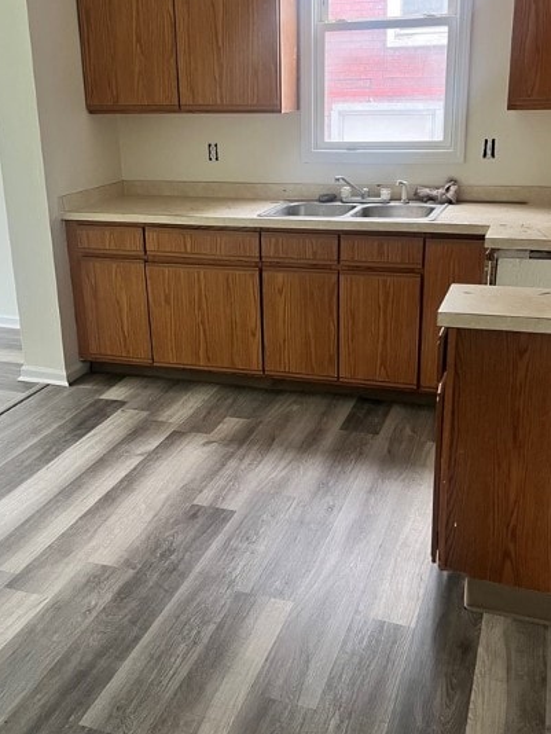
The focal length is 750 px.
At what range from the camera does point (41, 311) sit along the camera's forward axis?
4.04 meters

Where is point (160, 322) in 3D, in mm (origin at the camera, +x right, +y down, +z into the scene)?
(-614, -239, 3969)

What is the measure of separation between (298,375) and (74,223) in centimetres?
143

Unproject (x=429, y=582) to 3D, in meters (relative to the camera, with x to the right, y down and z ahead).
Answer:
(0.49, 0.68, 2.40)

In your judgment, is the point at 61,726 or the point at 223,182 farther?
the point at 223,182

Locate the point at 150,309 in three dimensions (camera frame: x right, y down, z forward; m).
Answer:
(-0.67, -0.30, 3.97)

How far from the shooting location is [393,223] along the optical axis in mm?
3395

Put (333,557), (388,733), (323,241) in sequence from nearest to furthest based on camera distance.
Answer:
(388,733), (333,557), (323,241)

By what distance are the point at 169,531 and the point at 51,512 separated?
49 centimetres

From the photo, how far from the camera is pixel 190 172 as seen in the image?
14.2 feet

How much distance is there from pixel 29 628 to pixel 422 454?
1743 mm

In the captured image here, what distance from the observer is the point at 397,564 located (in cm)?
250

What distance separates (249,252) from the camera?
3.69m

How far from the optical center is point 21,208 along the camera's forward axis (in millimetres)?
3873

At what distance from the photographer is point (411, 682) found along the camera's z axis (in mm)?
1999

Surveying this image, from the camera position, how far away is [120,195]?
4430 millimetres

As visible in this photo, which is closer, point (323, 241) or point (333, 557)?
point (333, 557)

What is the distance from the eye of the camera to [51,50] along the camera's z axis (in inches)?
146

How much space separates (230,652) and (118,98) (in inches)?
117

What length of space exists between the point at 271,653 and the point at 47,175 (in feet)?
8.85

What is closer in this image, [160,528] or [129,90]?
[160,528]

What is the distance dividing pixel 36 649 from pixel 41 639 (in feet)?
0.13

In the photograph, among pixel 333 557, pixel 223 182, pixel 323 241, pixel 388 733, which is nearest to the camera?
pixel 388 733
